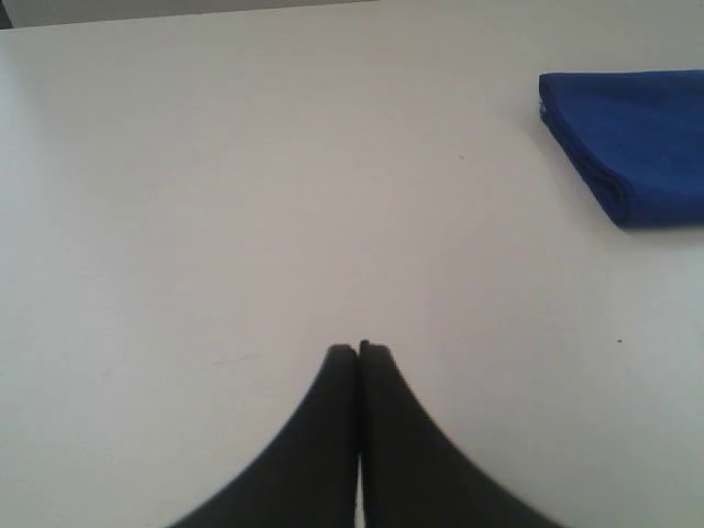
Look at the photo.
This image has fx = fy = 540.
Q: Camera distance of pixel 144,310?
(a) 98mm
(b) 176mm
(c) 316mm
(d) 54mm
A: c
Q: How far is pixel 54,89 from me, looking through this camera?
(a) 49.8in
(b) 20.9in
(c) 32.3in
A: b
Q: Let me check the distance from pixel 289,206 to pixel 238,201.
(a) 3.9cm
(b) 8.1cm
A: a
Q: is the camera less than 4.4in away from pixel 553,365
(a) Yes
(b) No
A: b
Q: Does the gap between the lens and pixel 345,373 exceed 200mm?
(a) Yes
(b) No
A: b
